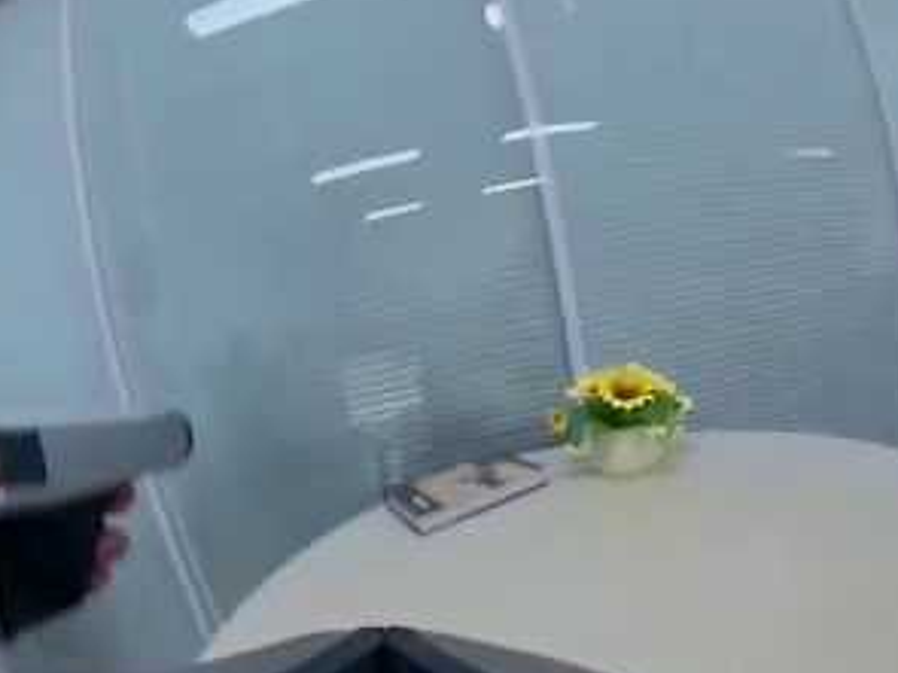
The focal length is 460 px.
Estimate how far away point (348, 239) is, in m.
0.977
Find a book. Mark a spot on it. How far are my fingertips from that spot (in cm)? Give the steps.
Where the fingertips would meet: at (371, 622), depth ≈ 10.7 cm
Book: at (430, 503), depth ≈ 71.0 cm
Forward = object depth - fingertip depth = 71.0 - 10.7 = 60.3 cm
Right of the fingertips ≈ 5.6 cm
Down from the fingertips ≈ 10.1 cm
Total distance = sqrt(forward^2 + right^2 + down^2) = sqrt(60.3^2 + 5.6^2 + 10.1^2) = 61.4 cm
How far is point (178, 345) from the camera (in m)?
1.049
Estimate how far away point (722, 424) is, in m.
0.985
